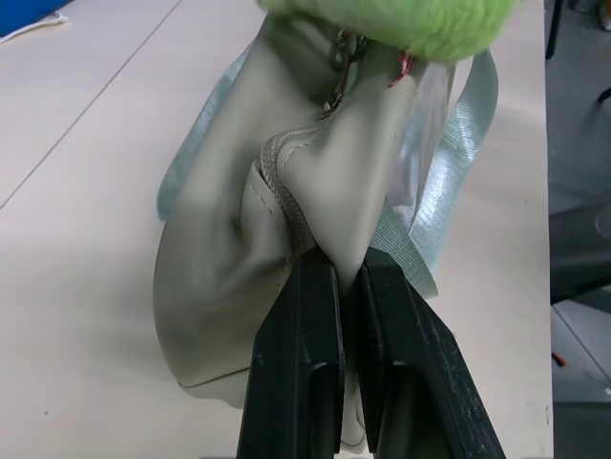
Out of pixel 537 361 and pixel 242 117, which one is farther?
pixel 537 361

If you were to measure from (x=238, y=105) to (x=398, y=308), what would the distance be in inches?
2.88

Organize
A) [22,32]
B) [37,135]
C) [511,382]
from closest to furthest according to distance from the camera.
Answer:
1. [511,382]
2. [37,135]
3. [22,32]

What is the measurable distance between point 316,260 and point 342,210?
0.01 meters

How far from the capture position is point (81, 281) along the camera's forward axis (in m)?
0.23

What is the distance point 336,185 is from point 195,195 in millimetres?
39

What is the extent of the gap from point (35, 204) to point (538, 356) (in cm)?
34.5

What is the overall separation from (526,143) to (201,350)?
0.974ft

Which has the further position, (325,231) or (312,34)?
(312,34)

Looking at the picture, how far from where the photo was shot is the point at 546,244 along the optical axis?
248 mm

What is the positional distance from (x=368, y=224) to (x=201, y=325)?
0.05 m

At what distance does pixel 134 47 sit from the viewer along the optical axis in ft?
1.20

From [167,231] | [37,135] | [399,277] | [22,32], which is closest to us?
[399,277]

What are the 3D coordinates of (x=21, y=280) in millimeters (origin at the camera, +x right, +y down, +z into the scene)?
(-182, 32, 237)

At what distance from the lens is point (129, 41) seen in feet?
1.22

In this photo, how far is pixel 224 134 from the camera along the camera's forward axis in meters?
0.10

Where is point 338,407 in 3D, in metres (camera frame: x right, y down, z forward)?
(0.005, 0.030, 0.064)

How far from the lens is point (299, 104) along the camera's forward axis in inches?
4.51

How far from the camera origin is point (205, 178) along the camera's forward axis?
98 mm

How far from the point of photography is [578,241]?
42.2 cm

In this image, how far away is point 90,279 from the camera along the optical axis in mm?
236

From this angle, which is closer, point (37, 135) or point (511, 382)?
point (511, 382)

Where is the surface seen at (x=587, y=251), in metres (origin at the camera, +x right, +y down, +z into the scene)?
(0.312, 0.022, 0.411)
